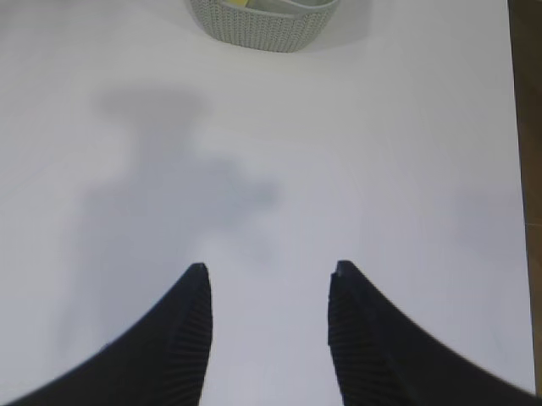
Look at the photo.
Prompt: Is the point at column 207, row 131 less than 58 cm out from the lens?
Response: yes

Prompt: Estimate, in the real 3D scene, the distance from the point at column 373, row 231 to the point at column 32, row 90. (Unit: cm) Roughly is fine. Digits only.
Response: 36

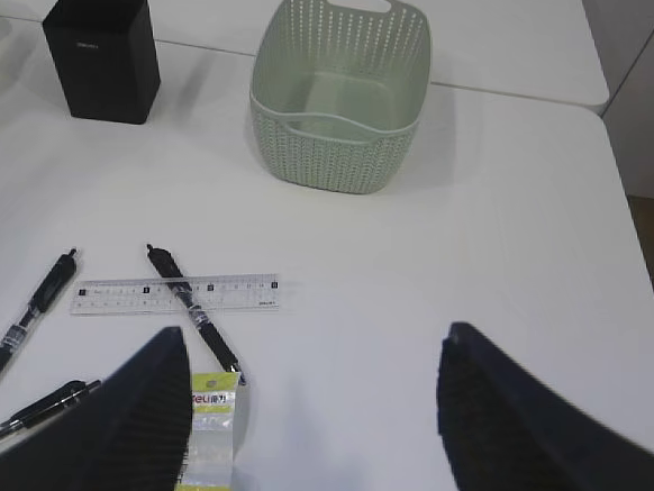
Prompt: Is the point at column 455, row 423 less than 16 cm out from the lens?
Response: yes

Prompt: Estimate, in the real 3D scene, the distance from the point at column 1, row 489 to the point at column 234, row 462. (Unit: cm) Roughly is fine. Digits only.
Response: 33

